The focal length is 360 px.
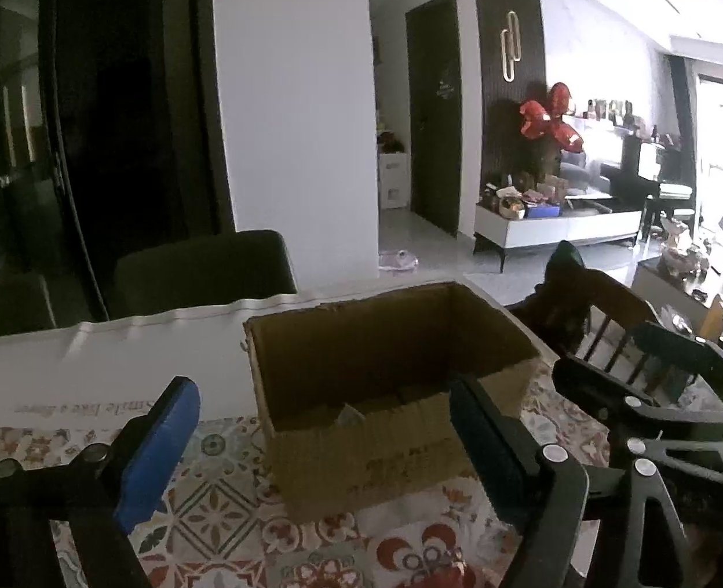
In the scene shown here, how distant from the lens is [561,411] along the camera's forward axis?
15.51 inches

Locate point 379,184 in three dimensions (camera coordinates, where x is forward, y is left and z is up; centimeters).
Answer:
(348.6, -19.7, 110.5)

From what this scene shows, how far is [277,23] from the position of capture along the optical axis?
3.240 feet

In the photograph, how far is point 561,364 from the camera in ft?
0.46

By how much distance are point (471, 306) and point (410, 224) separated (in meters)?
2.99

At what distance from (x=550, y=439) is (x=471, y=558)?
177 mm

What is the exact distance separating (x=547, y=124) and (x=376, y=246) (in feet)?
5.82

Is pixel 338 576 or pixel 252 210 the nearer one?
pixel 338 576

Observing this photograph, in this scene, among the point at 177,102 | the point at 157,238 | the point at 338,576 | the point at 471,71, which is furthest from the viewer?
the point at 471,71

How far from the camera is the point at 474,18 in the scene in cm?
186.7

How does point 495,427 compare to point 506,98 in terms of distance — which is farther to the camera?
point 506,98

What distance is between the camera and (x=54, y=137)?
0.94m

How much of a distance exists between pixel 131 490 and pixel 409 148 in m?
3.69

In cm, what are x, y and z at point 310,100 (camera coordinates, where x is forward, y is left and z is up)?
(117.3, 17.6, 71.8)

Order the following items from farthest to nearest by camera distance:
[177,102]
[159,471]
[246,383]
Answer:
[177,102], [246,383], [159,471]

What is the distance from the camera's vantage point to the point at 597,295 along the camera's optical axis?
0.58m

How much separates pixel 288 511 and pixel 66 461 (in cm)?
30.2

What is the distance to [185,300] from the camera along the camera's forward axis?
634 millimetres

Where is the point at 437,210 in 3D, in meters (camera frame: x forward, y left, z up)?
(3.158, -0.707, 0.753)

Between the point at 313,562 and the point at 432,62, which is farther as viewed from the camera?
the point at 432,62

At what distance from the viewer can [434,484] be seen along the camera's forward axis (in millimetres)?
320

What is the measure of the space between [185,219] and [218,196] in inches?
10.40

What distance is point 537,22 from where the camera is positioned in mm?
1904
